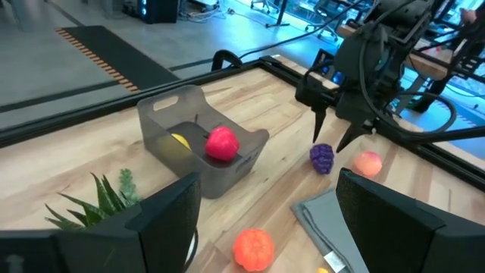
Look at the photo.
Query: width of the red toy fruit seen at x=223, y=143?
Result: ~2.1 inches
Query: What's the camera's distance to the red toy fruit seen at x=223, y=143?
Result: ~16.6 inches
